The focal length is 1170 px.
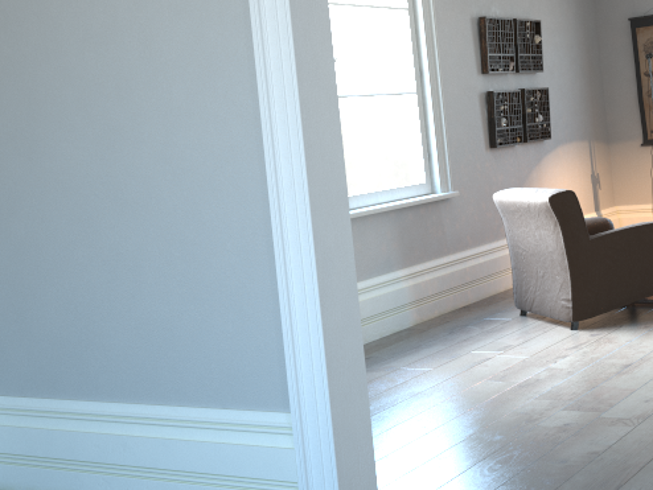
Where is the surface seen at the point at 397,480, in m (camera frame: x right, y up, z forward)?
(0.25, -0.82, 4.19)

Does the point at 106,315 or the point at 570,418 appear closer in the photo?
the point at 106,315

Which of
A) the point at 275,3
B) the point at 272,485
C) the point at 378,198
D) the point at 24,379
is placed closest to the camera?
the point at 275,3

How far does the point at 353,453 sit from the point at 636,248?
3434 mm

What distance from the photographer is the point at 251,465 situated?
3856 mm

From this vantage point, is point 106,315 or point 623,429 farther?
point 623,429

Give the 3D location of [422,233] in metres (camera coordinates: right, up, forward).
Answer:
(0.62, 0.08, 7.63)

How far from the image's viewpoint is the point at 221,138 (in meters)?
3.81

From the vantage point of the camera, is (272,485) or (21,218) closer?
(272,485)

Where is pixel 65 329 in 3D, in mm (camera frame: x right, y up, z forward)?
(-956, -307, 4319)

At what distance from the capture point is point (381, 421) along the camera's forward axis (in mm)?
5034

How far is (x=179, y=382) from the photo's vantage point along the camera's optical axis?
4044 mm

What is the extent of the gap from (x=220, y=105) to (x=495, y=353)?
9.65 feet

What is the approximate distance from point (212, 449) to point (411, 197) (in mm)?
3949

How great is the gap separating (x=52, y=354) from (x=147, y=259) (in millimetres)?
621

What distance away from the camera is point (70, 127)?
4.18m

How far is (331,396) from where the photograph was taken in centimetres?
370

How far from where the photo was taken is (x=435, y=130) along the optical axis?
7.80 meters

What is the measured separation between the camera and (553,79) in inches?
376

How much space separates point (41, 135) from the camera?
4.27 m

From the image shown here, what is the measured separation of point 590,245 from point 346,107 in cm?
2187

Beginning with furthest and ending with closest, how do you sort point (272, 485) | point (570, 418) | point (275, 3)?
1. point (570, 418)
2. point (272, 485)
3. point (275, 3)

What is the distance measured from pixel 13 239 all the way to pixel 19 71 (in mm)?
634
